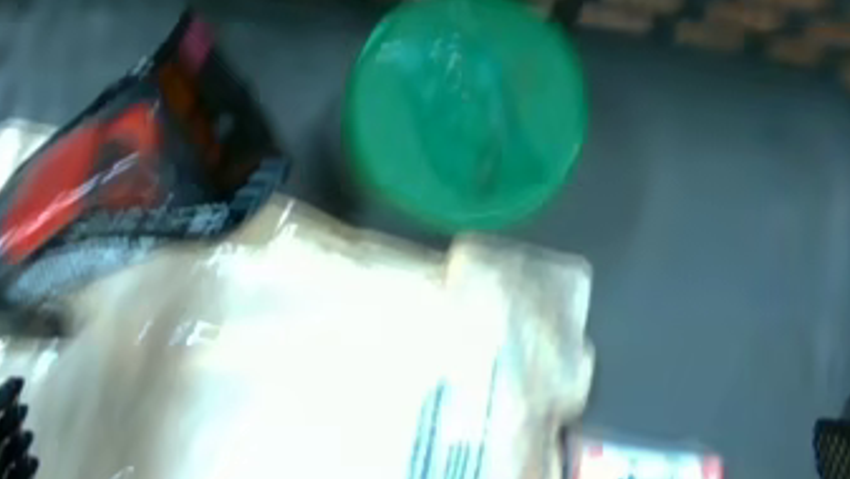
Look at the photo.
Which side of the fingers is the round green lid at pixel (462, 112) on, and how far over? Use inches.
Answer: 0.4 right
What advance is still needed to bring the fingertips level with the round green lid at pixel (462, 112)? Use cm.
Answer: 13.4
